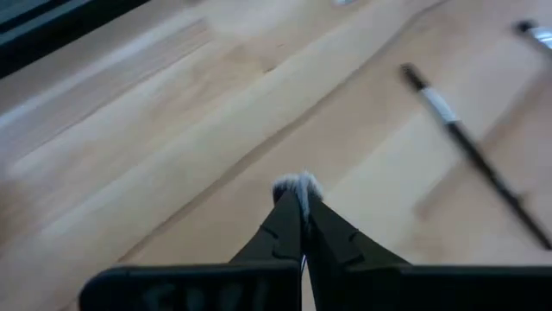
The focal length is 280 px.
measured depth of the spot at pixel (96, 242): 15.9 cm.
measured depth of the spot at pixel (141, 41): 19.2 cm.
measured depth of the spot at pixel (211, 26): 20.0 cm.
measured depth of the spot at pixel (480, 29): 22.4 cm.
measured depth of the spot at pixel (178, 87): 18.6 cm.
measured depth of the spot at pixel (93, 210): 16.3 cm.
